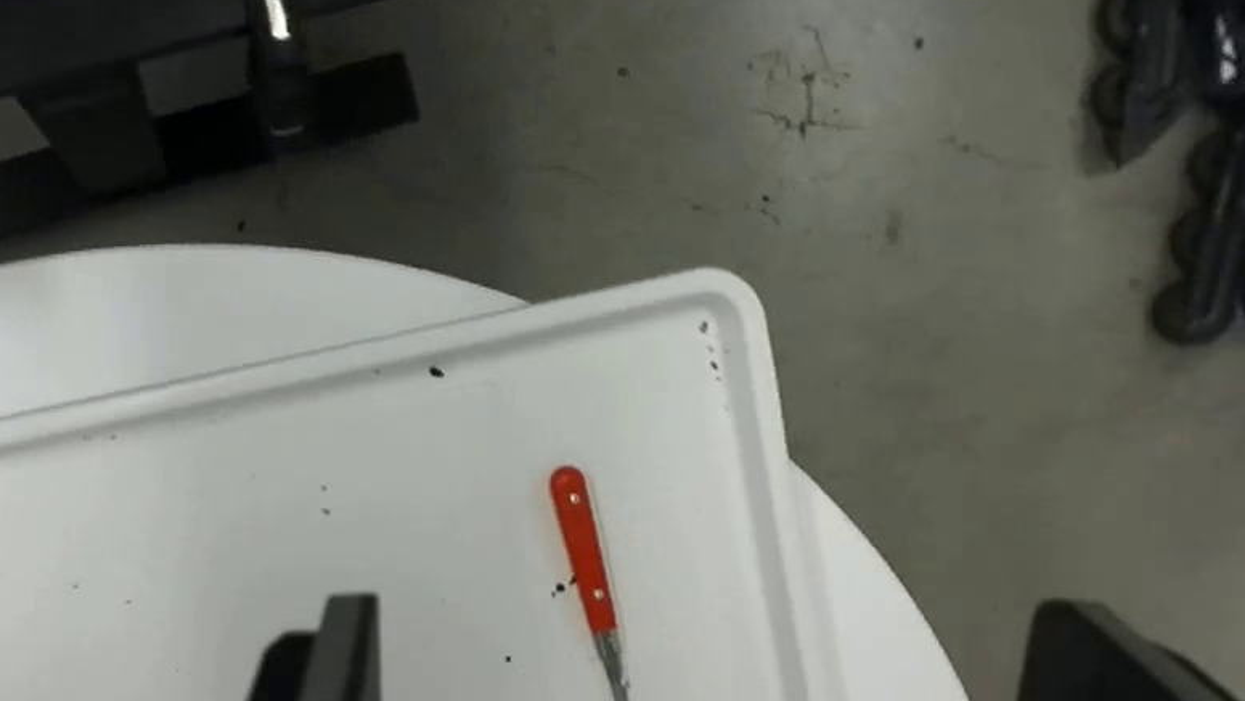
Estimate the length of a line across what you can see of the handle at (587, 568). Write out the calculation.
Physical size ≈ 8.8 cm
Edges: (564, 466), (602, 632)
Apparent size = √((602 − 564)² + (632 − 466)²) = 170 px
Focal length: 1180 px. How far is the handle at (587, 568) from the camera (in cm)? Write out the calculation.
Distance from the camera = focal length × physical size / apparent size = 1180 × 8.8 / 170 = 61.1 cm
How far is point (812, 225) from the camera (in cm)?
155.2
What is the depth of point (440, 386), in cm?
58.1
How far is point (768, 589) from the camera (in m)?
0.62
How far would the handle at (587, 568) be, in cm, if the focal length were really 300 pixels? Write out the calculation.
Distance from the camera = focal length × physical size / apparent size = 300 × 8.8 / 170 = 15.5 cm
